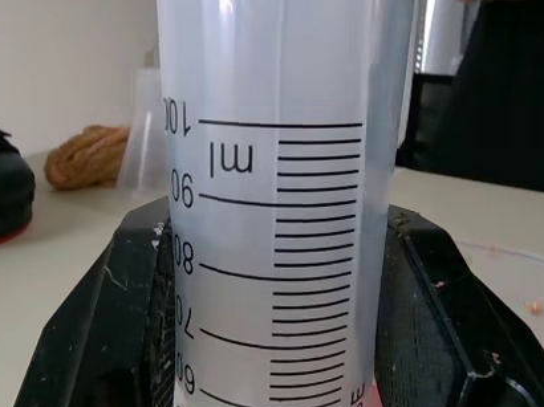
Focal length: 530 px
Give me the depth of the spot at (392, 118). Looks like 7.4 cm.
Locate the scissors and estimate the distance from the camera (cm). I don't see the scissors anywhere in the frame.
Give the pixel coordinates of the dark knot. This image doesn't seem to have a dark knot in it.
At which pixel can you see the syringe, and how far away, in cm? (276, 184), 6.9 cm
